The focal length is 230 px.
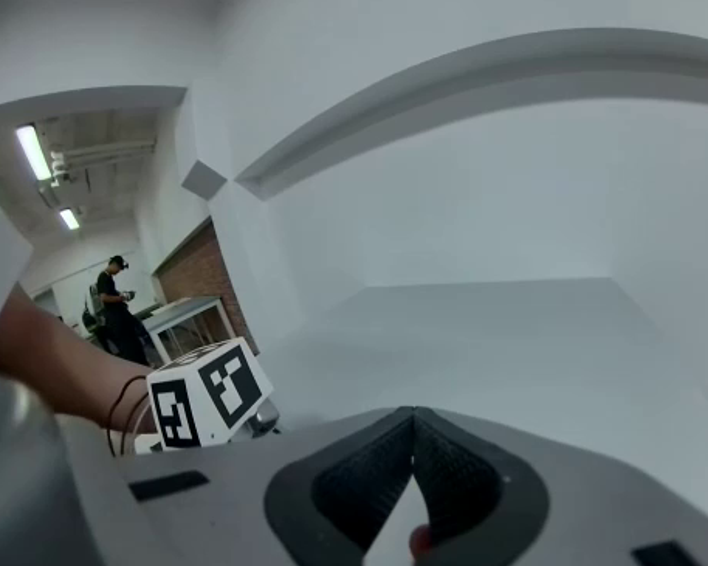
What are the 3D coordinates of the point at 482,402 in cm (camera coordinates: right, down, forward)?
(18.6, 18.2, 28.8)

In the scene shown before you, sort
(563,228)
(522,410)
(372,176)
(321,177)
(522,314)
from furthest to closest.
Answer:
(321,177)
(372,176)
(563,228)
(522,314)
(522,410)

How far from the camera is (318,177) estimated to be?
3.616ft

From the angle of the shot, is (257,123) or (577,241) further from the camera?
(257,123)

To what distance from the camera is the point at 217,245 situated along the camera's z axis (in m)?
2.047

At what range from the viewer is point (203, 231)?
2.157 metres

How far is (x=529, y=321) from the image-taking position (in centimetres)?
44.2

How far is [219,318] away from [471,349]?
2887 mm

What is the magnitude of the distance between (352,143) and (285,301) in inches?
39.33

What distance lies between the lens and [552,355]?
0.311 m

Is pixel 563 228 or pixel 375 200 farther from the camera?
pixel 375 200

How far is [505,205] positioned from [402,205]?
39.4cm

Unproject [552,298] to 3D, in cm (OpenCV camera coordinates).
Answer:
(54.9, 3.9, 50.1)

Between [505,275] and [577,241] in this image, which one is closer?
[577,241]

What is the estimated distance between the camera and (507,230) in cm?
67.1

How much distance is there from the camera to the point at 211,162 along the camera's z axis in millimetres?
1176

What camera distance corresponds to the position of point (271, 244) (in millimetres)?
1444

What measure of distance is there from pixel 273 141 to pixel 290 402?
105.9cm

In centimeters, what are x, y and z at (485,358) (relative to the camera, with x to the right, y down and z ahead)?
(24.5, 14.6, 38.1)

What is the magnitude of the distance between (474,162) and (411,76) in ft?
1.166

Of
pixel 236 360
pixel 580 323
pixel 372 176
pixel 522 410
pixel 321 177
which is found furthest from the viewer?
pixel 321 177

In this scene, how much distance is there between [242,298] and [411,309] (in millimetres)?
1276

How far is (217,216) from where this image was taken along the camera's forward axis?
1.457 m
